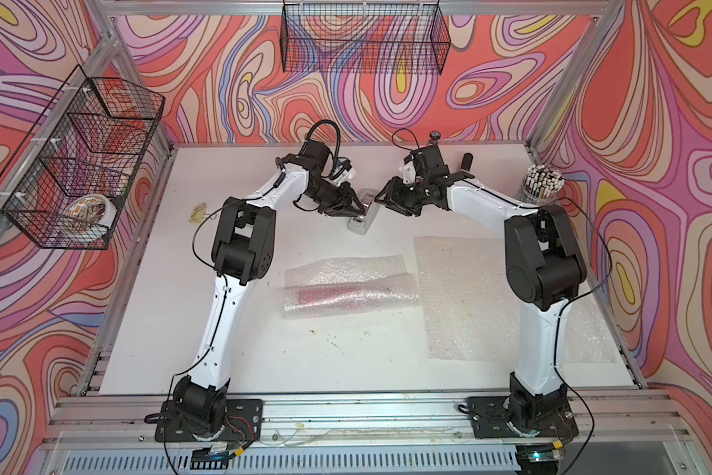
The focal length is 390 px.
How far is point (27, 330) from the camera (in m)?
0.704
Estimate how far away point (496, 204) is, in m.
0.631
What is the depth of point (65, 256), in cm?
81.2
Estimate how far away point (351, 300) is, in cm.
84.7
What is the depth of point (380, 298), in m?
0.851
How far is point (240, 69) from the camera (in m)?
1.062
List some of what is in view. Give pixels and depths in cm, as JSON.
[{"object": "aluminium front rail", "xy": [425, 439], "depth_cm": 73.4}, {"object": "tape roll in basket", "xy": [98, 208], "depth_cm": 73.0}]
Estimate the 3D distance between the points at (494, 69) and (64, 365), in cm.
125.2
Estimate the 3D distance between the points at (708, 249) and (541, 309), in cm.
38.7
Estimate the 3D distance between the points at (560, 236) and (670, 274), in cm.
40.8
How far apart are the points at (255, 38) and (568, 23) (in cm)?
79.3
